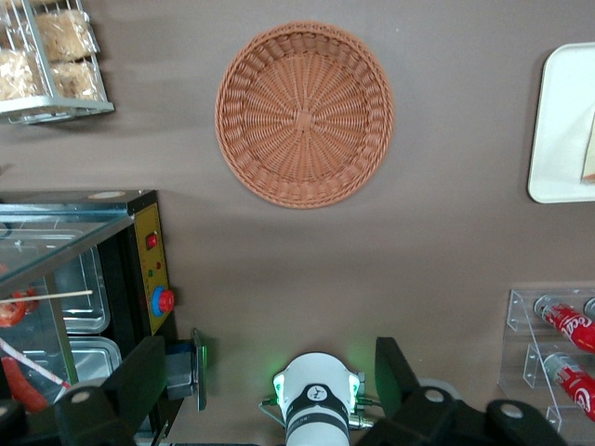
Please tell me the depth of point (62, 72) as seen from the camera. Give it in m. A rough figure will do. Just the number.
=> 0.58
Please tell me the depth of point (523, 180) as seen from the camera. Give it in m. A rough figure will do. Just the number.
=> 0.66
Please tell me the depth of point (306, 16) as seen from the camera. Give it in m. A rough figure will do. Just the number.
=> 0.59
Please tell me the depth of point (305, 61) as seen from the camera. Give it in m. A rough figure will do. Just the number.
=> 0.60
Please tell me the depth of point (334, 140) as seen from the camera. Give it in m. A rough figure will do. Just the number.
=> 0.63
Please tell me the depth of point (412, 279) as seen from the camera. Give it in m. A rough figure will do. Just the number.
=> 0.72
